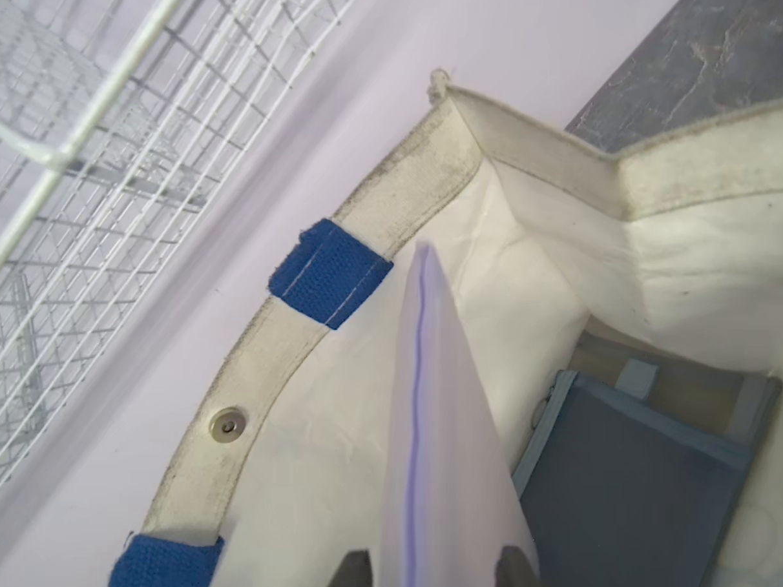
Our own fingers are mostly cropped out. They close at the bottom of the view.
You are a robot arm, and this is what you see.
forward reach from fingertips to the blue-grey pouch at (637, 483) = 13.5 cm
lateral gap from the gripper to the blue-grey pouch at (637, 483) = right: 13.3 cm
